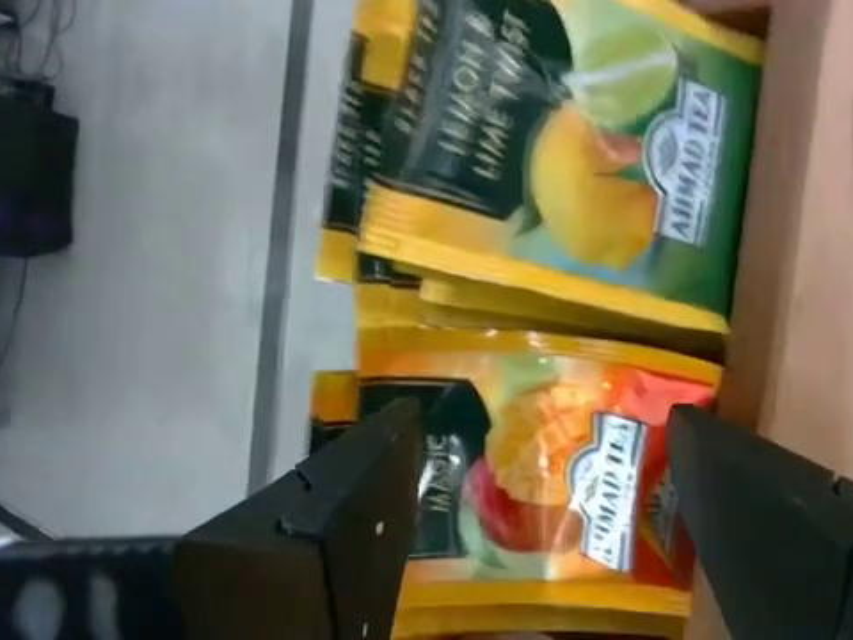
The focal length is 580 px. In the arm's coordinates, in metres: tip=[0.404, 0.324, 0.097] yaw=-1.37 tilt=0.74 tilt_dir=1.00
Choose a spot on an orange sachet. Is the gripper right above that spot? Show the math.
Orange sachet: at (551, 466)
Where the gripper would land: (594, 423)
Gap right in the picture ≈ -0.009 m
Gap up in the picture ≈ -0.009 m
Picture right, in the arm's axes = (cos(yaw), sin(yaw)) = (cos(-1.37), sin(-1.37)) = (0.199, -0.980)
Picture up, in the arm's axes = (-sin(yaw), cos(yaw)) = (0.980, 0.199)
Move = gap right * picture right + gap up * picture up = -0.009 * (0.199, -0.980) + (-0.009) * (0.980, 0.199) = (-0.011, 0.007) m
Target = tip + move = (0.404, 0.324) + (-0.011, 0.007) = (0.393, 0.331) m
Distance to move = sqrt((-0.011)^2 + 0.007^2) = 0.013 m
Lined up (within 0.02 m)? 0.013 < 0.02, so yes
